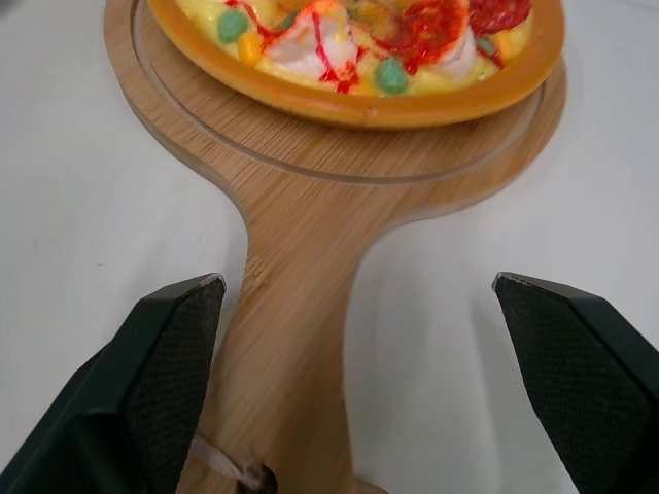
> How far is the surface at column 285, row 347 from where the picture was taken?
~0.102m.
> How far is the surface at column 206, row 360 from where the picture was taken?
~0.094m.
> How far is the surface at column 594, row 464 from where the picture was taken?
~0.068m.
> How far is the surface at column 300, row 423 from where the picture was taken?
~0.094m.
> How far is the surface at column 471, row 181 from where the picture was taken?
~0.139m.
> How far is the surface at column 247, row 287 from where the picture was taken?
~0.108m.
